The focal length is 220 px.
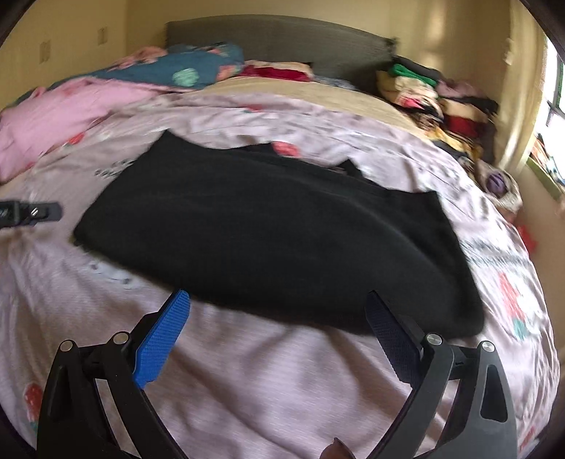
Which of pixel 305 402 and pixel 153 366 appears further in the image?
pixel 305 402

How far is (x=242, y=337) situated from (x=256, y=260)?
0.204ft

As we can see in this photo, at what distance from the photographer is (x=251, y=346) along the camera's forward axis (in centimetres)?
13.3

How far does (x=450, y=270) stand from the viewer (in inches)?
7.15

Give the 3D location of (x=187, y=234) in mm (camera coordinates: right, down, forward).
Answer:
(-79, 4, 175)

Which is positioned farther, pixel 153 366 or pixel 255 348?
pixel 255 348

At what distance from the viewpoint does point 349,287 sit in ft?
0.54

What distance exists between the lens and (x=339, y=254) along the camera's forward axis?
0.18m

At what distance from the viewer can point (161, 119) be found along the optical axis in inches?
17.31

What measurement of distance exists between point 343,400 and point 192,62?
1223 millimetres

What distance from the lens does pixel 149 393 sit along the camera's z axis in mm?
93

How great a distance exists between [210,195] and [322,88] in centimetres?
136.5

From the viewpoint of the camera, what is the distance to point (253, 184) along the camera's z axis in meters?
0.24

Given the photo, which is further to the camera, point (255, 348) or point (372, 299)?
point (255, 348)

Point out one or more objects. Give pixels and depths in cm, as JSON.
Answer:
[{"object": "grey headboard", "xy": [279, 40], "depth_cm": 141.0}, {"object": "garment", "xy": [279, 239], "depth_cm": 19.1}]

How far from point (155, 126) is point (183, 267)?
40.0 centimetres

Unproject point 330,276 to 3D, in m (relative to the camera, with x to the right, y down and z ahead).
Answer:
(0.038, 0.036, 0.169)

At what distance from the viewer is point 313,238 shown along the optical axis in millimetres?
192
